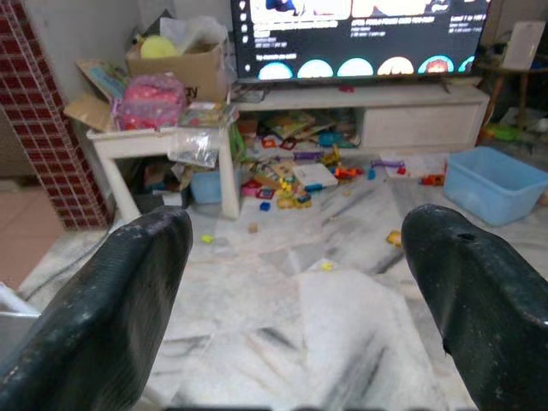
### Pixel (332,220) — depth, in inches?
It's roughly 54.6 inches from the lens.

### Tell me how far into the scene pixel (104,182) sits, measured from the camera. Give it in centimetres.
136.5 centimetres or so.

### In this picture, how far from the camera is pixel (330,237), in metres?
About 1.307 metres from the camera.

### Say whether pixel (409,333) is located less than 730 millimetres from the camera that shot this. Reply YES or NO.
NO

